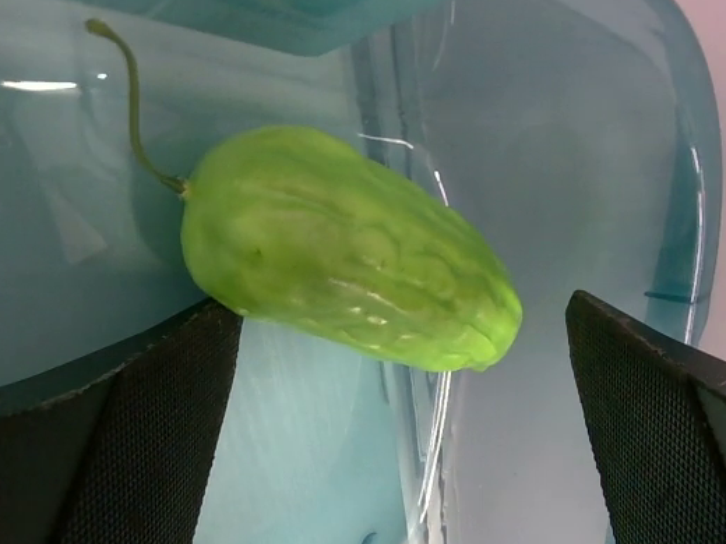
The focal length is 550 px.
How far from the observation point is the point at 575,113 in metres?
0.177

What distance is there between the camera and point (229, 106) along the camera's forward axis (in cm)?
15.0

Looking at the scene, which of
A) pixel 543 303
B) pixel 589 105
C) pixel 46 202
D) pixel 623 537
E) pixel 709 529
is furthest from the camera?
pixel 543 303

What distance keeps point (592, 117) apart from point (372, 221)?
0.101m

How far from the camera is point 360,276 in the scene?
4.56 inches

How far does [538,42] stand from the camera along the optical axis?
0.578 ft

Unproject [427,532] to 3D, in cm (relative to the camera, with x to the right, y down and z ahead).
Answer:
(2.8, 11.3, 24.1)

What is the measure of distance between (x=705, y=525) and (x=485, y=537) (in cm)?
19.6

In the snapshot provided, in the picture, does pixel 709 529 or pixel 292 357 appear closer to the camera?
pixel 709 529

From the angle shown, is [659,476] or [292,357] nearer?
[659,476]

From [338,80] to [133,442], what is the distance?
12.3 centimetres

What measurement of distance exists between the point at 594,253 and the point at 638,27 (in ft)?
0.247

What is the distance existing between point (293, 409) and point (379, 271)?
0.086 m

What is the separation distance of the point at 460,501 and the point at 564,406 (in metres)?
0.067

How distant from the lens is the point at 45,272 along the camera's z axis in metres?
0.130

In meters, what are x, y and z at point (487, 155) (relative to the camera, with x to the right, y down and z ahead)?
(0.043, -0.042, 0.187)

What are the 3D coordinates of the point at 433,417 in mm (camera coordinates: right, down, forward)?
(29, 58, 226)

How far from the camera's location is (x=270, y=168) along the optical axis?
11.7 centimetres

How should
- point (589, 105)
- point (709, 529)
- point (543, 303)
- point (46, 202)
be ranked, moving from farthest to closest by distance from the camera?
point (543, 303), point (589, 105), point (46, 202), point (709, 529)

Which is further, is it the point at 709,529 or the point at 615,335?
the point at 615,335

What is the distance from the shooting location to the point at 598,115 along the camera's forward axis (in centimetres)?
17.3

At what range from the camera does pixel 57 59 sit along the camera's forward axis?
0.124 metres

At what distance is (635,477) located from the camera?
0.319 feet
